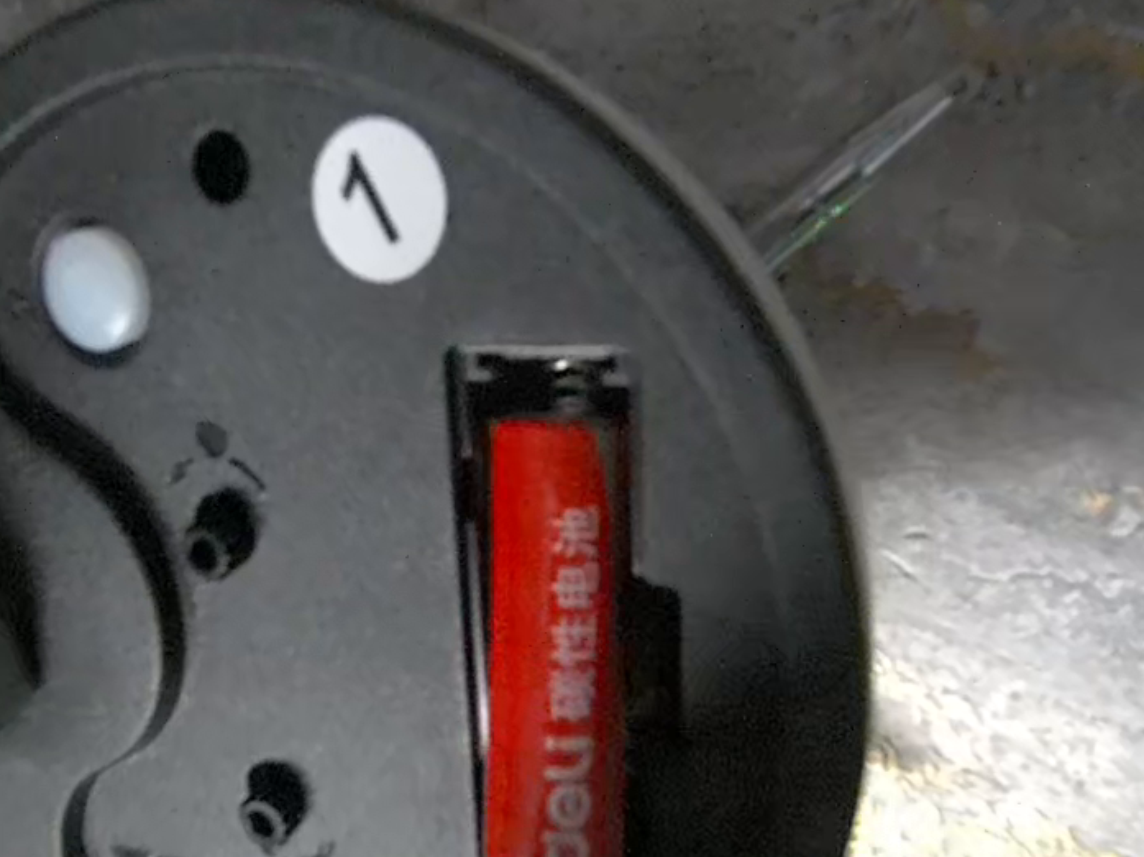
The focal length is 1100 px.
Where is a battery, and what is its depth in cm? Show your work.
Pixel: (540, 412)
Opposite edges: (477, 660), (622, 655)
Size in pixels = sqrt((622 - 477)**2 + (660 - 655)**2) = 145 px
Physical size ~ 1.3 cm
Depth = focal length * physical size / size in pixels = 1100 * 1.3 / 145 = 9.9 cm
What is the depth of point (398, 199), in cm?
9.5
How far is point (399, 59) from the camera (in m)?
0.090
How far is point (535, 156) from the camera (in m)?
0.087
